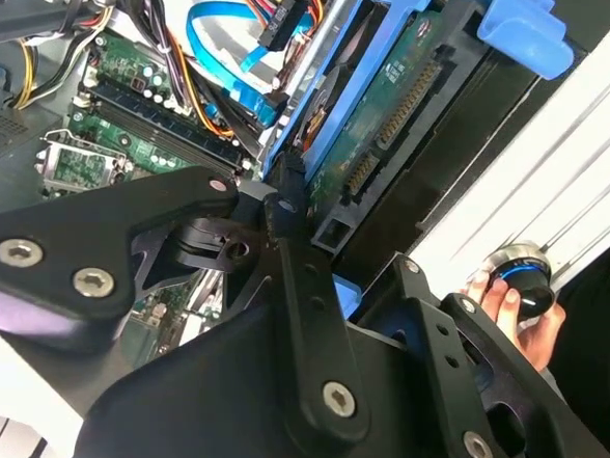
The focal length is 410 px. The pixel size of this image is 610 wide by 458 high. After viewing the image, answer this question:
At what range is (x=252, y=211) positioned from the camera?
116 mm

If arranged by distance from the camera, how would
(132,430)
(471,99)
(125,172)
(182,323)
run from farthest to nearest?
(182,323)
(125,172)
(471,99)
(132,430)

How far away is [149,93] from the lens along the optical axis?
0.334 m

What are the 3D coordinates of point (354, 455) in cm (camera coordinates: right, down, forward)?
(0.7, 3.4, 6.3)

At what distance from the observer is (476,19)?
0.093m

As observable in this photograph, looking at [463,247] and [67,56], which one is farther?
[463,247]

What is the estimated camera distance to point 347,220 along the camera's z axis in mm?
117

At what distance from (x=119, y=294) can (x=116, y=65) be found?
0.329 meters

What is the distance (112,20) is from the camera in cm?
31.9

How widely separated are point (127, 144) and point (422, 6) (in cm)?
32.4

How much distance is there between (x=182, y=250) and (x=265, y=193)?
3.4 centimetres

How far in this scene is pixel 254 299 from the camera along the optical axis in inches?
3.77

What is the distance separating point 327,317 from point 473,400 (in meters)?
0.031

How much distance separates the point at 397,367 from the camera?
86mm

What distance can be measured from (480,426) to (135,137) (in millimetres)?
365

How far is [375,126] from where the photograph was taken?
112mm

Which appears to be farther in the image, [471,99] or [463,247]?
[463,247]

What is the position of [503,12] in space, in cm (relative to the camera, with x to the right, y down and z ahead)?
(4.2, -4.6, 8.7)

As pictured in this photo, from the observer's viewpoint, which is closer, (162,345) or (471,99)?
(471,99)

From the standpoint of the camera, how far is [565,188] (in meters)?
0.408

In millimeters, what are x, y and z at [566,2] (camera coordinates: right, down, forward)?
(108, -93, 168)

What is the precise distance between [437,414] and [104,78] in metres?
0.361

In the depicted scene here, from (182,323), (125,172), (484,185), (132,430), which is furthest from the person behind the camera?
(182,323)
